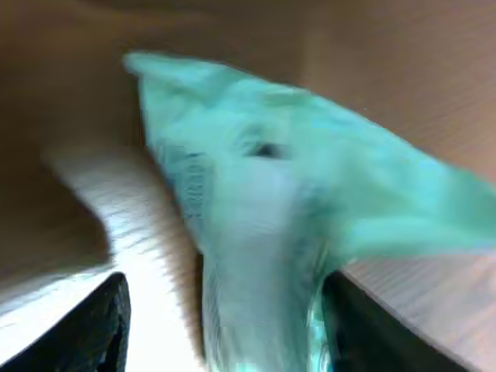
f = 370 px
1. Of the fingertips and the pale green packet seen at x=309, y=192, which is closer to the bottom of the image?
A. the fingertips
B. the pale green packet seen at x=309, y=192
A
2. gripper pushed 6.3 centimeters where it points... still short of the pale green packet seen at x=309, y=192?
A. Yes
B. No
B
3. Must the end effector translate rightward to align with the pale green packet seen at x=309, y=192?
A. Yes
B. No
A
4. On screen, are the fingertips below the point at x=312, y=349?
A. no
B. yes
A
